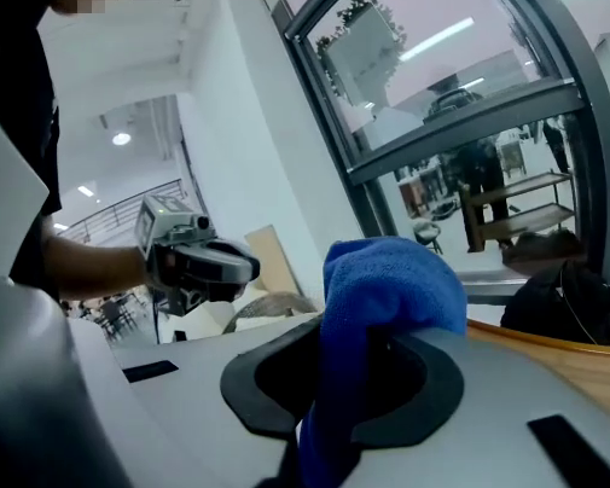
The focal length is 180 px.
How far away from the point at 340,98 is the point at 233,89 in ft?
1.651

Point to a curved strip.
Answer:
[609, 367]

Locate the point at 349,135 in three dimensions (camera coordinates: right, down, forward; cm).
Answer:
(18.3, -47.8, 70.4)

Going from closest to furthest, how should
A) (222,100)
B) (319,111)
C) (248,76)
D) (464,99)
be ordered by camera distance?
(464,99)
(248,76)
(319,111)
(222,100)

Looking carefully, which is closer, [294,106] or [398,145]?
[398,145]

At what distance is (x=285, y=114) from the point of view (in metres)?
0.653

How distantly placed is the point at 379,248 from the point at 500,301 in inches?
27.56

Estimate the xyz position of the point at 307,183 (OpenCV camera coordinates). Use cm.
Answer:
(0.5, -24.5, 71.5)

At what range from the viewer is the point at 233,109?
757 millimetres

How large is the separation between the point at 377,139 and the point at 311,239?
0.496 metres

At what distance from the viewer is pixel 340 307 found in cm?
8.6

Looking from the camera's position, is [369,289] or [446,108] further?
[446,108]

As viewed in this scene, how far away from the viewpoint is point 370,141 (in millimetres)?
651

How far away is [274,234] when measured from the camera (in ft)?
3.244

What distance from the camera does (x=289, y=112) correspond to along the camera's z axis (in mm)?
661

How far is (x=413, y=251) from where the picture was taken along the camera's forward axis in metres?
0.086

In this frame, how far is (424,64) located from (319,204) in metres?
0.660

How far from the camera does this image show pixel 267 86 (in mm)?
605
